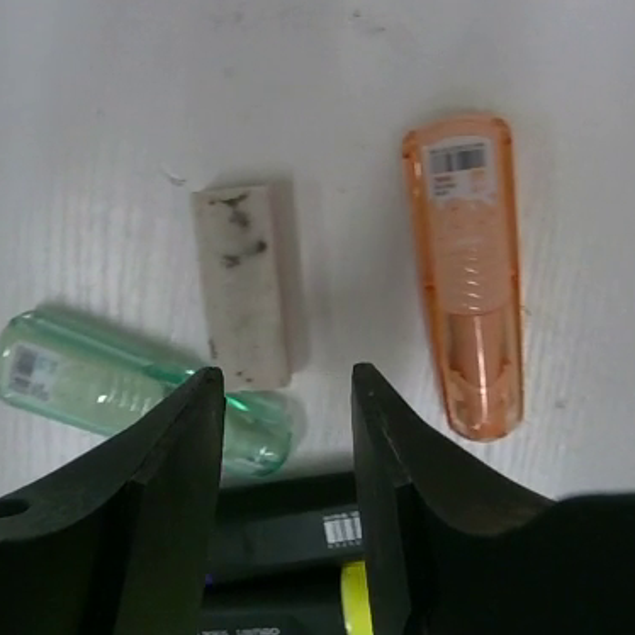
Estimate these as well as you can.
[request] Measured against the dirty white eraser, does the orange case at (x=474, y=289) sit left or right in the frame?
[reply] right
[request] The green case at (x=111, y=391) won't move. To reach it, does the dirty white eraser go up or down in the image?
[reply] down
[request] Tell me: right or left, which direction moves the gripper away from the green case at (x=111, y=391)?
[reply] right
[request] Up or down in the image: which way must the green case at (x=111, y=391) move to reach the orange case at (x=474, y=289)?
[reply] up
